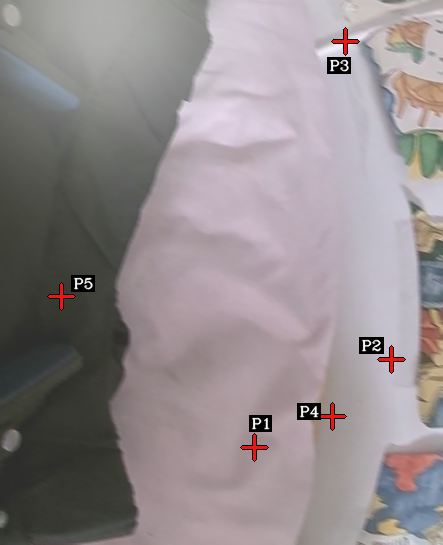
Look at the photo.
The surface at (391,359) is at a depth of 0.28 m.
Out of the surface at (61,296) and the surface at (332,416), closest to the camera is the surface at (61,296).
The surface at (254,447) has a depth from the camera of 0.17 m.
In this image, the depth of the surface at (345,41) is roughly 0.38 m.
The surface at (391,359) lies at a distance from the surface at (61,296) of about 0.30 m.
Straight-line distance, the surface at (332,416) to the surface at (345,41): 0.52 m.
